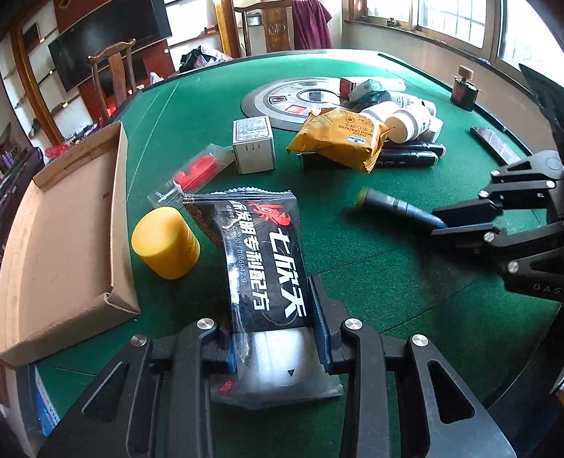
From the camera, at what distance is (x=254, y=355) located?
75 millimetres

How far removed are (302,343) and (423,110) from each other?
0.813 ft

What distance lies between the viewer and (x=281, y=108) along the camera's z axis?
0.902 feet

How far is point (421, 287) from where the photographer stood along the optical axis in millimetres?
121

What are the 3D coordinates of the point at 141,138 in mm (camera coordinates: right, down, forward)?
(-219, -142, 280)

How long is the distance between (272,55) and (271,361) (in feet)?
2.37

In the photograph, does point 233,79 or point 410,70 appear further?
point 410,70

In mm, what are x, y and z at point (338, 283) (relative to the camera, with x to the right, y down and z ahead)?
(34, 33, 130)

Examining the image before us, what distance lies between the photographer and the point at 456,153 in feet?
0.66

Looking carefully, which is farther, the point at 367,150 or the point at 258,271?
the point at 367,150

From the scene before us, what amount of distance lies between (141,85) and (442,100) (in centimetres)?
238.6

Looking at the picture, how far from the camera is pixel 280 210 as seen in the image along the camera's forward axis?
106 mm

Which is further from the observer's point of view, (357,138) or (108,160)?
(108,160)

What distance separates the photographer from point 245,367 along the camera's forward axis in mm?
72

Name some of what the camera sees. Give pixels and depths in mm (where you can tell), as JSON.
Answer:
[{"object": "yellow cracker packet", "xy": [338, 138], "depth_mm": 150}, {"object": "yellow cylinder", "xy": [165, 242], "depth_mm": 119}, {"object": "cardboard tray", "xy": [61, 246]}]

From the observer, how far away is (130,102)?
0.44 meters

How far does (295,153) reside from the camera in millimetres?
208

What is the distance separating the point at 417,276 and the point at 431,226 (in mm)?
38
